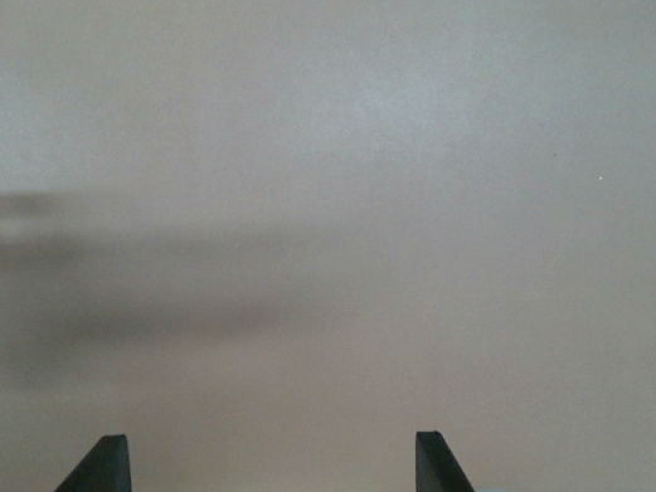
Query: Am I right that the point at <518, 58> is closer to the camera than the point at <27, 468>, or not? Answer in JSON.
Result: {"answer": true}
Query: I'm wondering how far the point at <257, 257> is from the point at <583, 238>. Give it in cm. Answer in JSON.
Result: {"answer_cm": 41.9}
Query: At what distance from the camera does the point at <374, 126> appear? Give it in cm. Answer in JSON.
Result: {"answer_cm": 60.7}
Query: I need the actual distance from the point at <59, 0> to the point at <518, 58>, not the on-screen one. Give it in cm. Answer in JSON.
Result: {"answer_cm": 55.4}
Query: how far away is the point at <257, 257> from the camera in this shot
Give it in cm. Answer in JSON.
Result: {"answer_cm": 63.4}
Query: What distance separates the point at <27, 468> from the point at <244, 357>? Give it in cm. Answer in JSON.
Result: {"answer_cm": 37.8}
